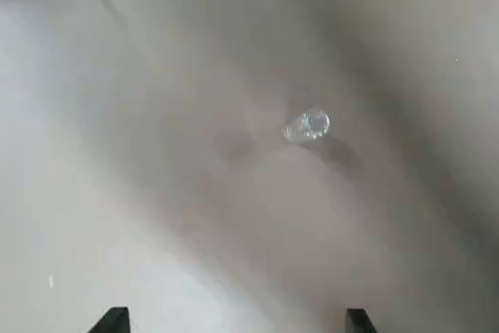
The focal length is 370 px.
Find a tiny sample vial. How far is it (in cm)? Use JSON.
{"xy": [307, 126], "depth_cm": 40.3}
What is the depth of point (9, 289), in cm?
37.4
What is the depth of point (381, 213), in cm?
42.2
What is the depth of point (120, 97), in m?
0.374
